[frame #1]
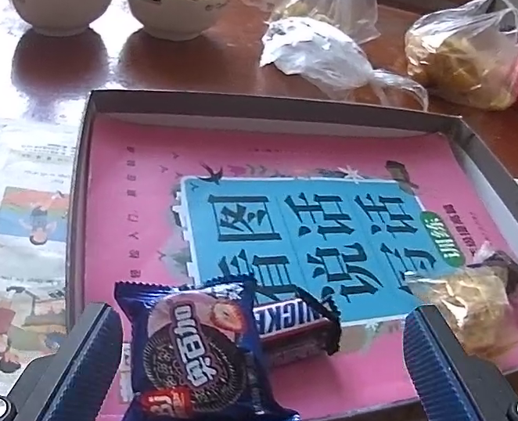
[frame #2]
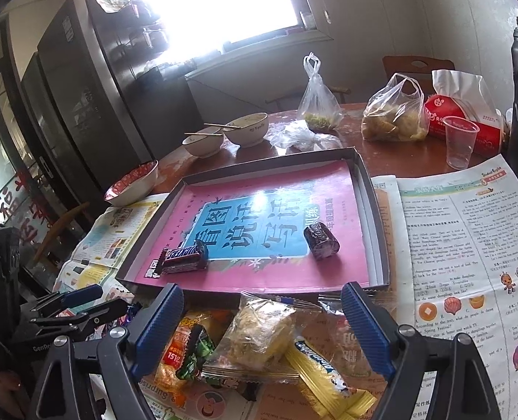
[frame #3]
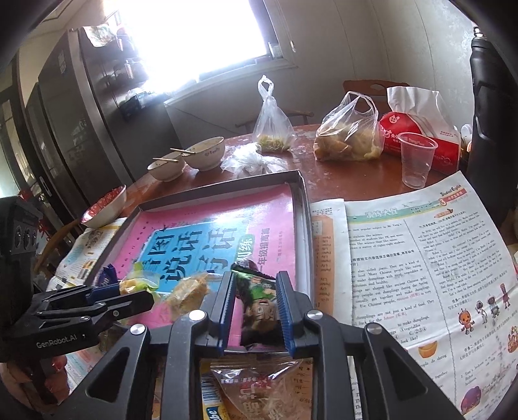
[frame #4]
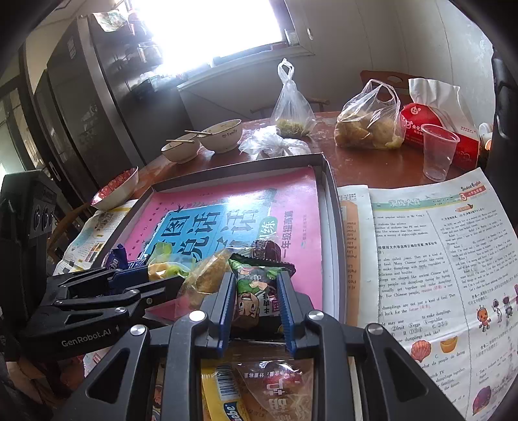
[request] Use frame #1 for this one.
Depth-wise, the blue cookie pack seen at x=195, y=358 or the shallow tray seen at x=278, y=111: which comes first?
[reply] the blue cookie pack
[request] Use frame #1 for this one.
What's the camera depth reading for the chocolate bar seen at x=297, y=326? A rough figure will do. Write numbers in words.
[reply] two hundred fourteen millimetres
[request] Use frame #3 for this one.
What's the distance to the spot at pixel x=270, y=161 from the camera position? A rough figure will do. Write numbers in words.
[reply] three hundred one millimetres
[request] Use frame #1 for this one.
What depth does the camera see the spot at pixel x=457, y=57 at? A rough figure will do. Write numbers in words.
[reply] four hundred eighty-three millimetres
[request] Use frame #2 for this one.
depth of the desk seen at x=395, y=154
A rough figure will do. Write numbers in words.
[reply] three hundred thirty-one millimetres
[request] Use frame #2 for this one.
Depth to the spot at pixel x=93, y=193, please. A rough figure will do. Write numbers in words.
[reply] one thousand one hundred thirty-four millimetres
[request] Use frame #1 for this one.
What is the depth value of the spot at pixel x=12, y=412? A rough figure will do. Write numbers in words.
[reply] seventy-four millimetres
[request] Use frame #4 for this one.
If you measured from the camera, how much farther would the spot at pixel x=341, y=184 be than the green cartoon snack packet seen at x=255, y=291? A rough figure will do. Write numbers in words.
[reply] one hundred thirty-eight millimetres
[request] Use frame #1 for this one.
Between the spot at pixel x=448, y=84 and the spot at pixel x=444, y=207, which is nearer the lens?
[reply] the spot at pixel x=444, y=207
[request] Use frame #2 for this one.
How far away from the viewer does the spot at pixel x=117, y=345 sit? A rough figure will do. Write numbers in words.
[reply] fifty-eight millimetres
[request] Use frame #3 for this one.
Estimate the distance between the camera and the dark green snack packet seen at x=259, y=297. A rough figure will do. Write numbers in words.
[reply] one hundred twenty-seven millimetres
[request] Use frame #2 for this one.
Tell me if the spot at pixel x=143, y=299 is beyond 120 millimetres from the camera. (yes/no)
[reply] yes
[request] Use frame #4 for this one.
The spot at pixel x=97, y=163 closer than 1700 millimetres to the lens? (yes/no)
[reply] yes
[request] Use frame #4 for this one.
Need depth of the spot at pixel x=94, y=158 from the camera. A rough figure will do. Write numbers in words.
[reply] eight hundred nine millimetres
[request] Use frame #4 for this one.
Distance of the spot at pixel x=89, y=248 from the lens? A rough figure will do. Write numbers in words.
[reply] three hundred twenty-one millimetres
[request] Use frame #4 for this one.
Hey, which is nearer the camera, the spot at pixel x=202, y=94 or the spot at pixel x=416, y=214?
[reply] the spot at pixel x=416, y=214
